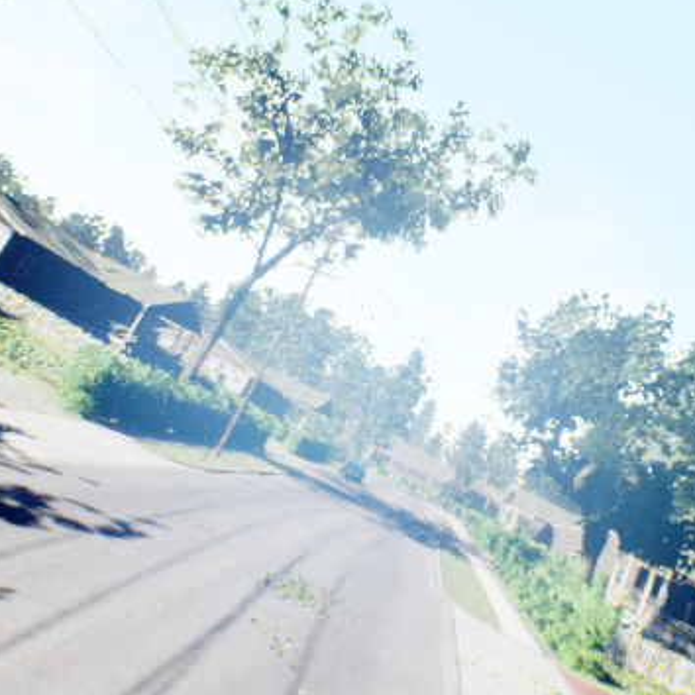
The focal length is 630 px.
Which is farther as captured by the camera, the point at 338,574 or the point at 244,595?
the point at 338,574

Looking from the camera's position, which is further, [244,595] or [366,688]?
[244,595]

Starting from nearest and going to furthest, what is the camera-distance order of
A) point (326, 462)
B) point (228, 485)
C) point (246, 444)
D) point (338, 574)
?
point (338, 574) → point (228, 485) → point (246, 444) → point (326, 462)

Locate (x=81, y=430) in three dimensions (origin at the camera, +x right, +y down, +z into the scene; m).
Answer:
(-7.29, 2.32, 18.86)

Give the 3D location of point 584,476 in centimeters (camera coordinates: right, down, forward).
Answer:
(961, 518, 2446)

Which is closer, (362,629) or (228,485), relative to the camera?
(362,629)

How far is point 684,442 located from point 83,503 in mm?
20041

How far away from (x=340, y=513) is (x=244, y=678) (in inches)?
832

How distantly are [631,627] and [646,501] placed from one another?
20339 millimetres

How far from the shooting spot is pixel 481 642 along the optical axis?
15688 millimetres

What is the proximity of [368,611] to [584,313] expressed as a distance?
17.2m

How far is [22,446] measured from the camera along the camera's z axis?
14014mm

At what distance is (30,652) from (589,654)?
16.2 meters

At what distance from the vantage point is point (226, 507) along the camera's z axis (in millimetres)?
17845

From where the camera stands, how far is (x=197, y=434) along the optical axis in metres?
30.0

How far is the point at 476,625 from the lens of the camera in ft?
57.9

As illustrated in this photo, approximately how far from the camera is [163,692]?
270 inches

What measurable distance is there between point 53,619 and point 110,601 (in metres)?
1.13

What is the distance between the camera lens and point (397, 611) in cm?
1499

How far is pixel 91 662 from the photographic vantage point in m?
6.82

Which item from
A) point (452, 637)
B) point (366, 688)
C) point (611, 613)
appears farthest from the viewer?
point (611, 613)

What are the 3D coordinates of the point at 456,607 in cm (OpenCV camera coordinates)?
(341, 784, 1902)

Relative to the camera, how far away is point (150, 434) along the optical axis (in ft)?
79.5
